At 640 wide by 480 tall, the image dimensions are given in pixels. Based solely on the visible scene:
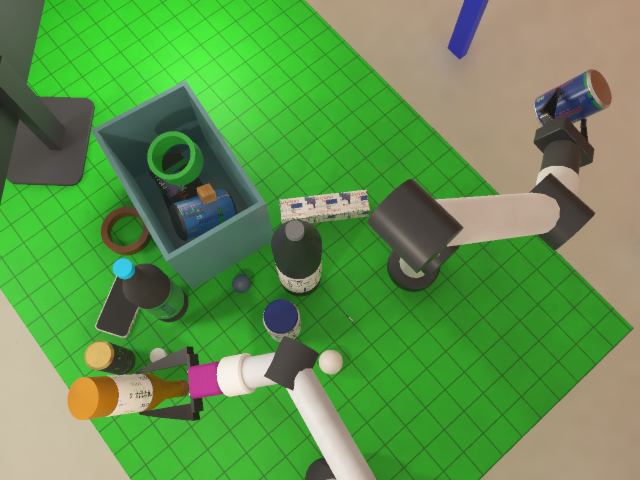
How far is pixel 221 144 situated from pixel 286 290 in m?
0.33

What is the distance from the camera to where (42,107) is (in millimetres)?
1170

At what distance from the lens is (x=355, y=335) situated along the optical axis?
1.15m

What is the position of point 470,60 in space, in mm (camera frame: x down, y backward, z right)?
(-707, -2207, 592)

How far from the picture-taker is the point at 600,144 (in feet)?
6.89

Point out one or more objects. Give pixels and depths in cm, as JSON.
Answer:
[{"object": "can", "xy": [109, 358], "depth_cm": 100.1}, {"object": "monitor", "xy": [19, 101], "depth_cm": 108.2}]

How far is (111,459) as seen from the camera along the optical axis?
1.76 m

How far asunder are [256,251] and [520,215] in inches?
23.40

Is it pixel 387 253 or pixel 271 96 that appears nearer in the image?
pixel 387 253

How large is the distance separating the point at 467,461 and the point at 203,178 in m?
0.80

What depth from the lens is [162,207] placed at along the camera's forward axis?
122.8 centimetres

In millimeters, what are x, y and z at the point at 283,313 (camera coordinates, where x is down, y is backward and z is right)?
(136, -1041, -68)

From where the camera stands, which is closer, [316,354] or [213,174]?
[316,354]

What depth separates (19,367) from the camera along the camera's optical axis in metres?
1.84

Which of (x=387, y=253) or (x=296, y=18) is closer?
(x=387, y=253)

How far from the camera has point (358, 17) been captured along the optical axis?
226.5 cm

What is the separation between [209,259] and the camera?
3.545 feet

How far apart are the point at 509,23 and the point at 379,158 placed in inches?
53.57
